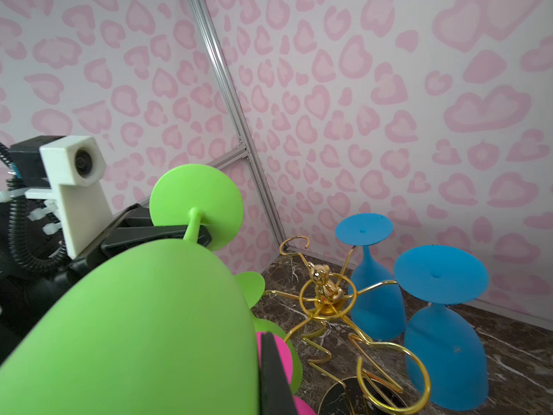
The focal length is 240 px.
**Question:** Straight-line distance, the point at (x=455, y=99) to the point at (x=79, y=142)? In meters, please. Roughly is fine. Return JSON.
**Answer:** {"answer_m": 0.54}

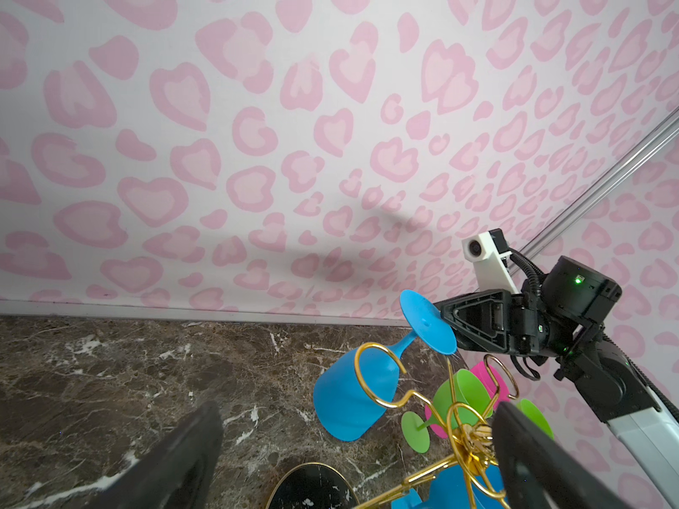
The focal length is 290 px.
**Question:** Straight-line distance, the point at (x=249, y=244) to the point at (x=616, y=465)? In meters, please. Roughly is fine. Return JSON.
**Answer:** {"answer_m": 0.94}

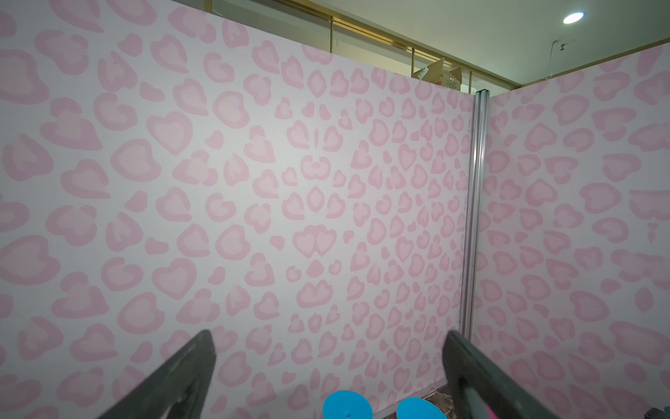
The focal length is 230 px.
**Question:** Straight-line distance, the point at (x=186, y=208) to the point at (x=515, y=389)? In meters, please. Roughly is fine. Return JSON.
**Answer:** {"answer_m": 0.52}

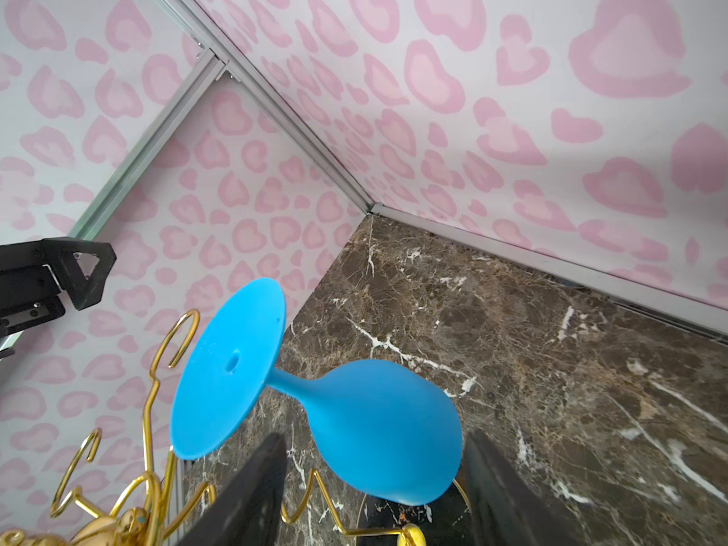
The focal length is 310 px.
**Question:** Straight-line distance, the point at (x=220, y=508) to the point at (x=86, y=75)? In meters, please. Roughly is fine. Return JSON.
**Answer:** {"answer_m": 0.66}

